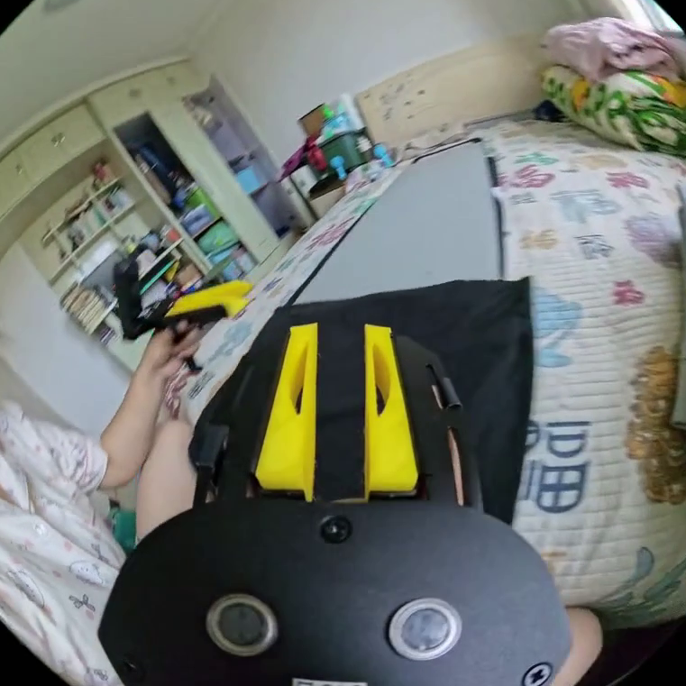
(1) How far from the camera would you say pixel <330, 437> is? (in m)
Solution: 0.39
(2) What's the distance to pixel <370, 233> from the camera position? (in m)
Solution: 0.97
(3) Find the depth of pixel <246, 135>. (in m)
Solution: 2.96
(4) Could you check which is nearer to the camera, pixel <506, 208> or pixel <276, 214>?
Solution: pixel <506, 208>
